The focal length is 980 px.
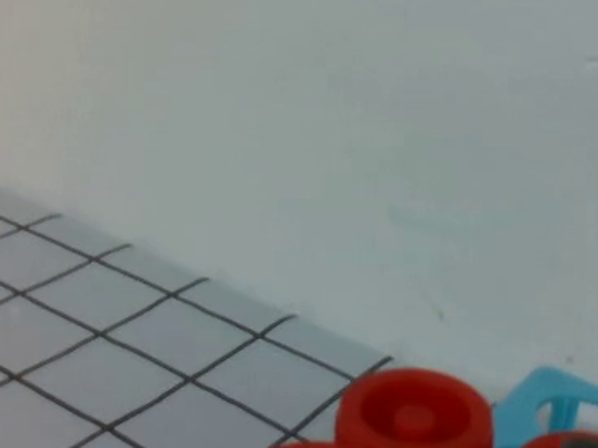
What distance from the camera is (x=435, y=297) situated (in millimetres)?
310

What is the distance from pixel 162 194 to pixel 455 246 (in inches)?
4.64

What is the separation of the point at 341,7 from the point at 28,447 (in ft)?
0.54

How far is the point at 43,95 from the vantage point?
381mm

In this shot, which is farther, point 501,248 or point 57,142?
point 57,142

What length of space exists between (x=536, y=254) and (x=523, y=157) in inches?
1.16

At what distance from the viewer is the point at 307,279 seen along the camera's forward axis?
1.139 ft

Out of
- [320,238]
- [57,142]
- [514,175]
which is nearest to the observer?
[514,175]

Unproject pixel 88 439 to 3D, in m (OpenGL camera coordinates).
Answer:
(-0.066, -0.068, -0.312)

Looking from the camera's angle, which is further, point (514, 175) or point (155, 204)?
point (155, 204)

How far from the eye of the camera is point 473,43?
0.915 ft

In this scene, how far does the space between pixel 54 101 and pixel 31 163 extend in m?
0.04

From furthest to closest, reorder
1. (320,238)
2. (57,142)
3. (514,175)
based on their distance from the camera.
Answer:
1. (57,142)
2. (320,238)
3. (514,175)

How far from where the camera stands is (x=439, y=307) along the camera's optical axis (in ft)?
1.02

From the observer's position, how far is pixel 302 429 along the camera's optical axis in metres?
0.32

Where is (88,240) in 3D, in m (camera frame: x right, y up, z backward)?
(-0.087, -0.007, -0.412)

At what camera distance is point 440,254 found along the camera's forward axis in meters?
0.30

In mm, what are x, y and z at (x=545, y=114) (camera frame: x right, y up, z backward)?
(69, 31, -273)

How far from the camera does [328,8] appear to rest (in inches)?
11.85

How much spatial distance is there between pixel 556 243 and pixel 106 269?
190 millimetres

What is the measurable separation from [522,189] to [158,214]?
0.473 feet

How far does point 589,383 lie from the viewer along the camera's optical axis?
26.3 cm
